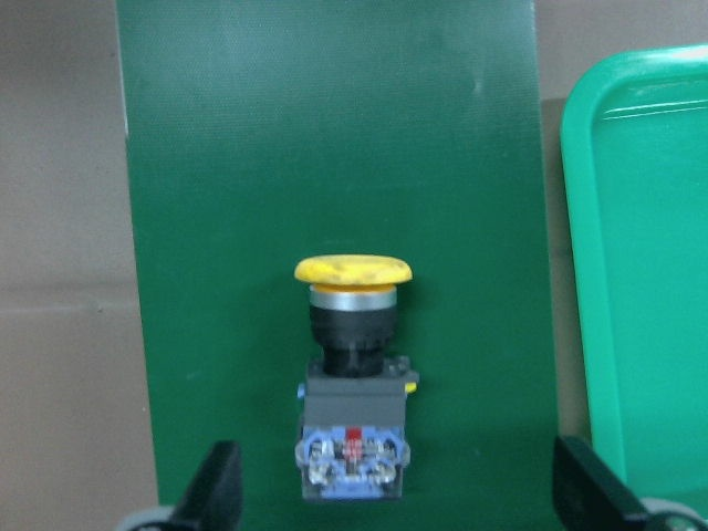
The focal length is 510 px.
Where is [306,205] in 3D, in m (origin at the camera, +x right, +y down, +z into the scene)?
(-0.019, -0.020, 0.182)

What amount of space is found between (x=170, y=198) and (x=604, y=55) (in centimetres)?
22.3

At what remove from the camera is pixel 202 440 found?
0.18 meters

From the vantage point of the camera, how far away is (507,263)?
0.616 ft

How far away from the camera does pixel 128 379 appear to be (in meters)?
0.25

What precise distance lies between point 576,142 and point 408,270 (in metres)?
0.12

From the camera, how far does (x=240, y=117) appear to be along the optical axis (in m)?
0.18

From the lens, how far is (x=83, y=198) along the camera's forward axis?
0.25m

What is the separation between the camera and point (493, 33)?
0.18 meters

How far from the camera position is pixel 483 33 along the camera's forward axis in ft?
0.60

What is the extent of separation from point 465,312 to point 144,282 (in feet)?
0.38

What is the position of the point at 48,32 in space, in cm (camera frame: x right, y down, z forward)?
(-15.0, -11.0, 24.3)

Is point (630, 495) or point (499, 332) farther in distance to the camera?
point (499, 332)

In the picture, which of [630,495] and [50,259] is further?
[50,259]

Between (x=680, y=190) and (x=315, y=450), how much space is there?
22.7 cm

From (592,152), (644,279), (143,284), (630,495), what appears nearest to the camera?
(630,495)

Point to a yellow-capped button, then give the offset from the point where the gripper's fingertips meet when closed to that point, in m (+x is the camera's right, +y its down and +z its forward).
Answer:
(352, 366), offset (-0.013, -0.026, 0.005)

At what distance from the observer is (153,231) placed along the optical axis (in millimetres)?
179
